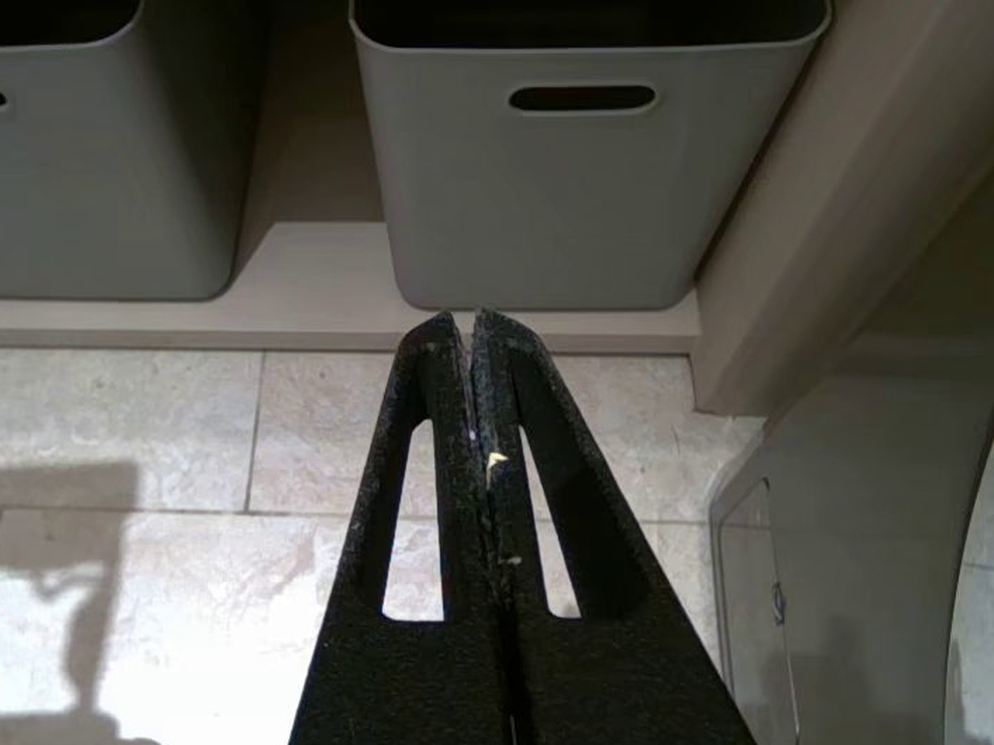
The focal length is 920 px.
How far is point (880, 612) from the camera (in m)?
0.40
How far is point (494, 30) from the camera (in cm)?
77.6
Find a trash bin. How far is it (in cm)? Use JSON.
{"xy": [660, 14], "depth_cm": 73.1}
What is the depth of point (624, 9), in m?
0.76
